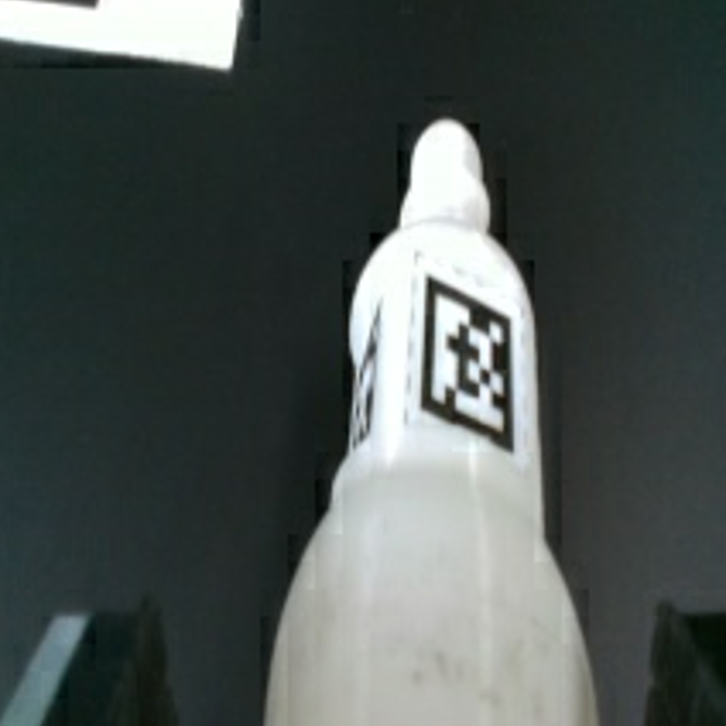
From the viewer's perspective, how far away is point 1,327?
0.529 ft

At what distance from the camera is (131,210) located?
0.174 metres

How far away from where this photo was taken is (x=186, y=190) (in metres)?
0.176

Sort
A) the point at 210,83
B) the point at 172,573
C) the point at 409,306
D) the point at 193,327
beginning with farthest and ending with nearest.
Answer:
the point at 210,83, the point at 193,327, the point at 172,573, the point at 409,306

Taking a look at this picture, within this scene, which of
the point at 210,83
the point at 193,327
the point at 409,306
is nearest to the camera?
the point at 409,306

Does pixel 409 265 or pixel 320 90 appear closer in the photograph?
pixel 409 265

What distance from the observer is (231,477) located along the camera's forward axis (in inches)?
5.88

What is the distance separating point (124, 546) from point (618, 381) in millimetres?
141

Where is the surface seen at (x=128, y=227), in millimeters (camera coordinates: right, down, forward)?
(-73, -24, 172)

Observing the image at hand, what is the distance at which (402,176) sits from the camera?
0.179 metres

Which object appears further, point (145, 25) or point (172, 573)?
point (145, 25)

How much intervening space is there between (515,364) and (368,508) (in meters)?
0.040

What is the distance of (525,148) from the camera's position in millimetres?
184

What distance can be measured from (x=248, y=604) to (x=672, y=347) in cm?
13.1

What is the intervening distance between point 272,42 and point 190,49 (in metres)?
0.028

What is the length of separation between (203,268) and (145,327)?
1.9cm

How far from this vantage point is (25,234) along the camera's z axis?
17.1cm

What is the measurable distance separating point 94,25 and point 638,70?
0.195 metres

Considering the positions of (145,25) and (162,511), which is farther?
(145,25)

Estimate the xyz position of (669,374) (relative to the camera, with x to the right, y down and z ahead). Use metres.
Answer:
(0.092, 0.002, 0.161)

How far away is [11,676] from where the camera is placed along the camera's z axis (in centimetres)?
13.5

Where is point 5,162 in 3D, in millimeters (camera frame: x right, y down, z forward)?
(-116, -36, 178)

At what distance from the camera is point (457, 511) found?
0.092m
